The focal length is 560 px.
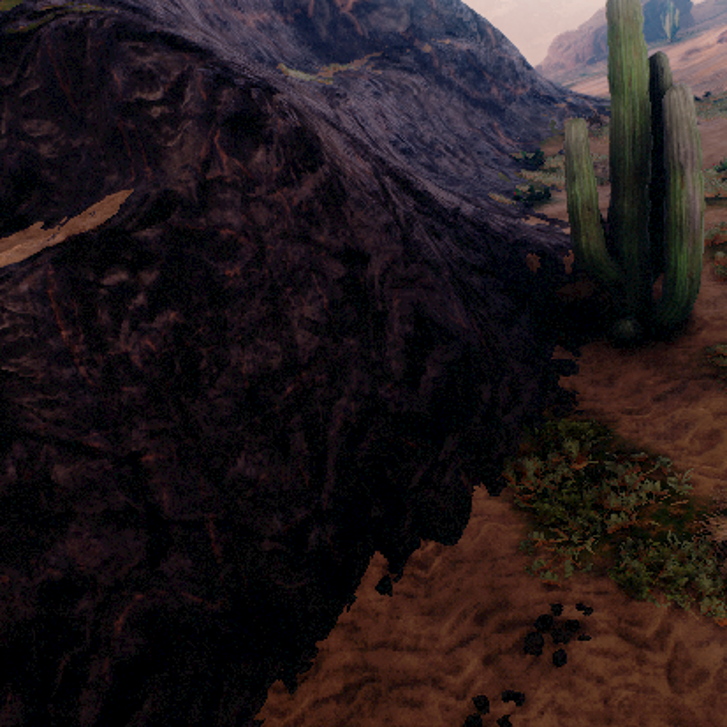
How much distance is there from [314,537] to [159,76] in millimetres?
5287

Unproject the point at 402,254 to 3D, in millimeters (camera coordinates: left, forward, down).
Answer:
(-437, 6940, -1251)

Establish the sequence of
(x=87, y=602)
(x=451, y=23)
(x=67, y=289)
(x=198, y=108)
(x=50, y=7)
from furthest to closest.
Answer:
(x=451, y=23), (x=50, y=7), (x=198, y=108), (x=67, y=289), (x=87, y=602)

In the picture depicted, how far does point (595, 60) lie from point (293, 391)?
73843mm

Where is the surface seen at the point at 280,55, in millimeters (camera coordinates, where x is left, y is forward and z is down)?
(2603, 18334, -9259)

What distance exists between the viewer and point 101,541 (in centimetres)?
440

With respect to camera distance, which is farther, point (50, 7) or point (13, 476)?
point (50, 7)

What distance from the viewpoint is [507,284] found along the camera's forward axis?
8.76 m

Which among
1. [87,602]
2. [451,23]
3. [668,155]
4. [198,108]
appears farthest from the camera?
[451,23]

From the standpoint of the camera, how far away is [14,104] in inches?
263

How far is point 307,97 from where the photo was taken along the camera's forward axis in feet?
39.3

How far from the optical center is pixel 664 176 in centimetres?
770

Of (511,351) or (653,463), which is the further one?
(511,351)

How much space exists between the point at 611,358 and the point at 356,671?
5416 millimetres

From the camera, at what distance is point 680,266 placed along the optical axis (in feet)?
23.5

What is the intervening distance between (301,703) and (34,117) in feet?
22.7

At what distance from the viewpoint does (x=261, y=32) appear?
722 inches

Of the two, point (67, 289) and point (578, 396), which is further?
point (578, 396)

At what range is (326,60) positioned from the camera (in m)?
20.6

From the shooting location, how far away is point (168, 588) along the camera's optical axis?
14.8 ft

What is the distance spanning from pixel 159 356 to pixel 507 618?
3.78 m

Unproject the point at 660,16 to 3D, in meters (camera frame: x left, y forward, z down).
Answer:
(-31.14, 66.61, -36.02)

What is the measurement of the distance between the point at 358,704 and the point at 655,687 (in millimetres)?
2087
